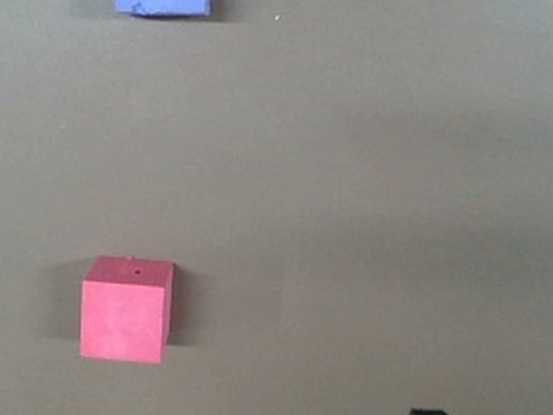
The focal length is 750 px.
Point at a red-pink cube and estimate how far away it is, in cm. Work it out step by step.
Position in the image: (124, 313)
Opposite edges: (120, 360), (130, 256)
Apparent size = sqrt((130 - 120)**2 + (360 - 256)**2) = 104 px
True size ~ 8.0 cm
Distance = focal length * true size / apparent size = 750 * 8.0 / 104 = 57.7 cm
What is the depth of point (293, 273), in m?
0.595
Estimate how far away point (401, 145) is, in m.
0.576
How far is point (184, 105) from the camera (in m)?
0.573
